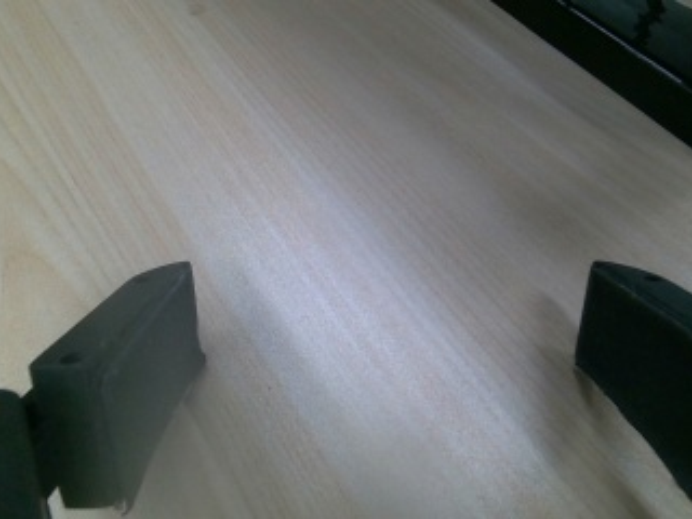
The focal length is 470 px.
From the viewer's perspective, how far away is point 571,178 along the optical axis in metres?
0.122

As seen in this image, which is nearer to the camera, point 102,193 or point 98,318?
point 98,318

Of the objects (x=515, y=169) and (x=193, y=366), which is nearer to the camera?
(x=193, y=366)

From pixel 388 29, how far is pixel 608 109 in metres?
0.072

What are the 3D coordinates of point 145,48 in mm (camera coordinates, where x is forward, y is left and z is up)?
(150, 64, 68)

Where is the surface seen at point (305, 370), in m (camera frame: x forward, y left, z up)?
(0.100, 0.008, -0.024)

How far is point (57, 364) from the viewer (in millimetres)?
57

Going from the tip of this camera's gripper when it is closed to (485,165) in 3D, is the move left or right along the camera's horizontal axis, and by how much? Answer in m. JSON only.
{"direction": "right", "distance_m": 0.028}

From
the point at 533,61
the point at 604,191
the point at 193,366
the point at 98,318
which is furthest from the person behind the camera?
the point at 533,61

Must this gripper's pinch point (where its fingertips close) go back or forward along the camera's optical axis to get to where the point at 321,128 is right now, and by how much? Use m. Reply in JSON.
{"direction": "forward", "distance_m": 0.020}

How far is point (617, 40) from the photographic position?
0.131 m

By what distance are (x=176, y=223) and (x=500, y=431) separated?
0.089 metres

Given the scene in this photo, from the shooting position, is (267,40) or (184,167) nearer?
(184,167)

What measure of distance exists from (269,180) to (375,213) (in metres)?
0.030

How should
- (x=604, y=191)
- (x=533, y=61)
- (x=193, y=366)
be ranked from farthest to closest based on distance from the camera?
(x=533, y=61) > (x=604, y=191) > (x=193, y=366)

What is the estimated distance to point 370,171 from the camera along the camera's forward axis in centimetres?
12.5

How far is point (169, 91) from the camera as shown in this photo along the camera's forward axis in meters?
0.141

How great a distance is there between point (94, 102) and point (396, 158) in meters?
0.092

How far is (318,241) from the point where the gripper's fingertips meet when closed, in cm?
1.9

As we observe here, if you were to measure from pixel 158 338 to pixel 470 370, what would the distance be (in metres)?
0.062

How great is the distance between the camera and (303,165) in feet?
0.414

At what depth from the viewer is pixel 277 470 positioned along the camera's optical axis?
90 millimetres

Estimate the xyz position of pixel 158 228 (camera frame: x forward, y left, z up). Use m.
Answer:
(0.118, 0.047, 0.008)

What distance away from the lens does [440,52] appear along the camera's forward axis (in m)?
0.147

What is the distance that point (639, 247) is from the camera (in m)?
0.112

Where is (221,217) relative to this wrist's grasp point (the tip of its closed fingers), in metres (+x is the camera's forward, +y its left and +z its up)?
(0.006, 0.040, 0.017)
